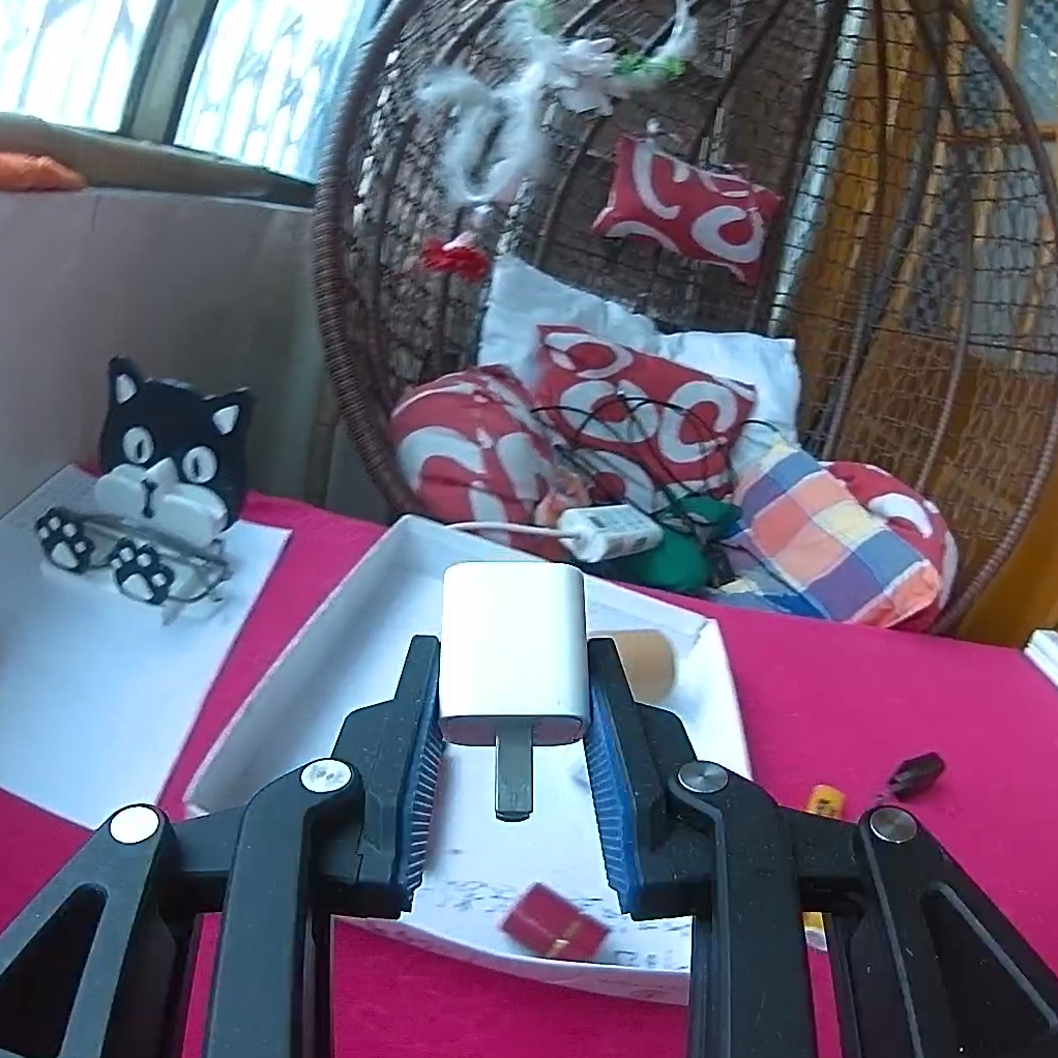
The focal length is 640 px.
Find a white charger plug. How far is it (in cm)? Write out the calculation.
Position in the image: (512, 658)
Edges: (437, 692), (587, 692)
Apparent span = 587 - 437 = 150 px
Physical span: about 2.4 cm
Depth = focal length * physical span / apparent span = 640 * 2.4 / 150 = 10.2 cm
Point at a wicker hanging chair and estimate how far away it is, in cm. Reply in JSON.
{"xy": [683, 244], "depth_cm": 98.8}
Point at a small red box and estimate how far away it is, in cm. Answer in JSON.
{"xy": [554, 930], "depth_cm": 21.8}
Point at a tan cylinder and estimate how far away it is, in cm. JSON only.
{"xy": [647, 664], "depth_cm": 38.6}
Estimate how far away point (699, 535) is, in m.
0.755
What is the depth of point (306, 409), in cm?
120.7
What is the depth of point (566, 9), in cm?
70.1
